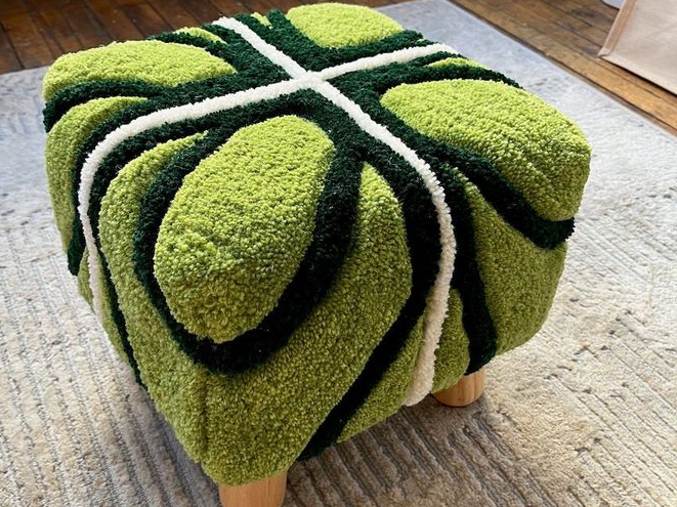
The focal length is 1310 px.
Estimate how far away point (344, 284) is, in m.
0.92
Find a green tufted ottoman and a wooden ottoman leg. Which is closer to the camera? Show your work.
Green tufted ottoman: pixel (306, 224), depth: about 91.1 cm
Wooden ottoman leg: pixel (254, 498), depth: about 102.9 cm
Comparison: 91.1 < 102.9
Answer: green tufted ottoman
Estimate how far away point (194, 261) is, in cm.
88.1
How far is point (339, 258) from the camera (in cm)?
91.5
